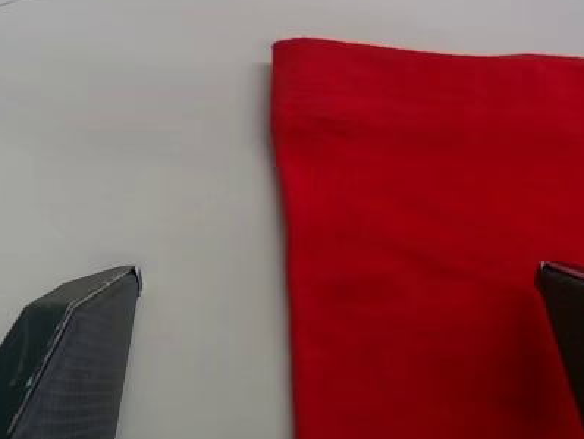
Measured from the camera, point (291,173) is 115 millimeters away.
The z-distance from the camera to point (305,141) is 118 millimeters.
Of the pair point (354,50) and point (278,273), the one farther out is point (354,50).
The range from the camera to point (474,247) is 108 millimeters.
Point (172,295) is at a depth of 101 millimeters.
